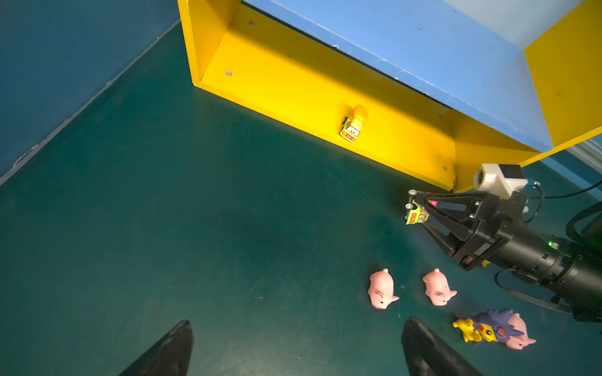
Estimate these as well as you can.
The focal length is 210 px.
[request] Depth reading at the spot at pixel (331, 302) in millimetres? Format: JSON
[reply] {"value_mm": 275}
[request] the spot at pixel (160, 225) vs the spot at pixel (517, 60), which is further away
Format: JSON
[reply] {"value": "spot at pixel (517, 60)"}
[request] From the camera's point of view, which is nearer: the spot at pixel (150, 60) or the spot at pixel (108, 338)? Format: JSON
[reply] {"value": "spot at pixel (108, 338)"}
[request] Range to the spot at pixel (333, 260) in millimetres? Format: JSON
[reply] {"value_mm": 293}
[request] Range to the spot at pixel (194, 186) in millimetres? Format: JSON
[reply] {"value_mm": 271}
[request] Using depth, how far is the spot at pixel (150, 60) from the spot at pixel (517, 60) in millimetres? Format: JSON
[reply] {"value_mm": 558}
